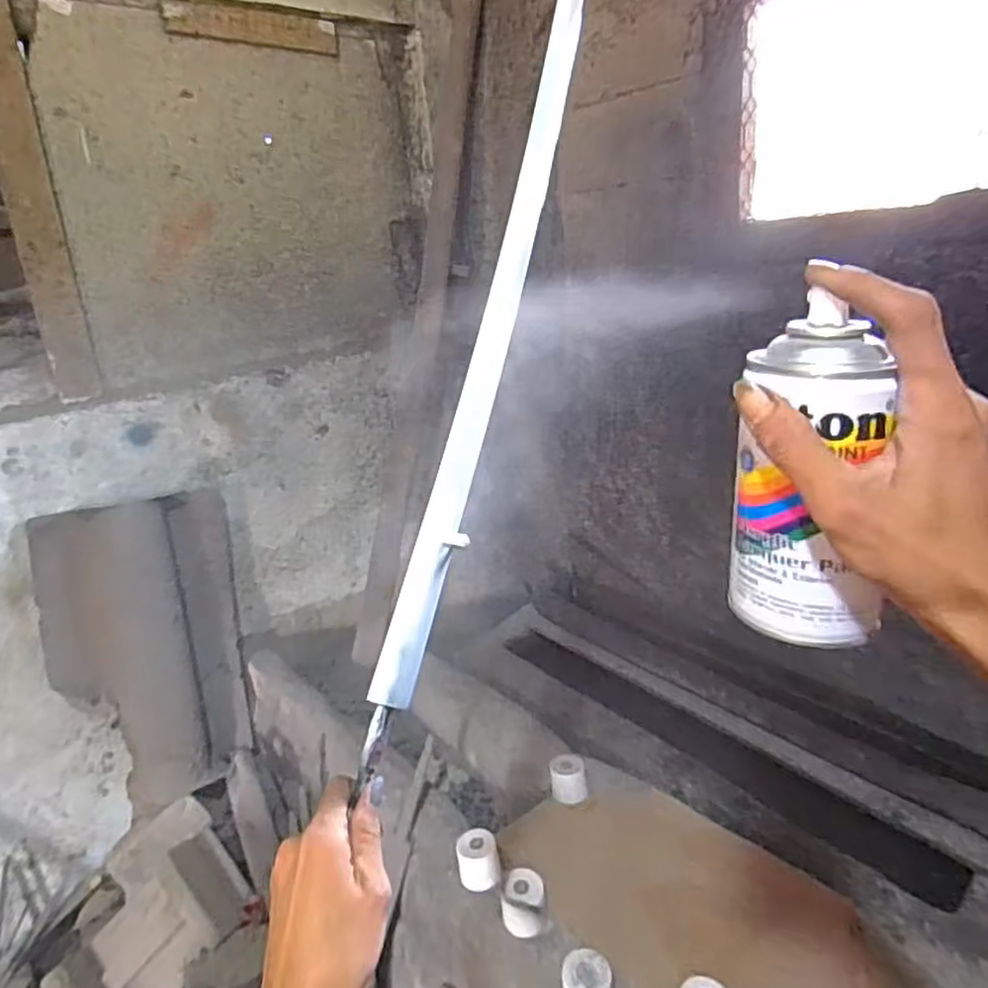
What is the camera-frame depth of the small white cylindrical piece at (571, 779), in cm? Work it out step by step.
Opposite edges: (568, 754), (568, 805)
Physical span across the line of sight ≈ 9.3 cm
Span in the image = 805 − 754 = 51 px
Focal length ≈ 660 px
Depth = focal length × physical span ÷ span in the image = 660 × 9.3 ÷ 51 = 120.4 cm
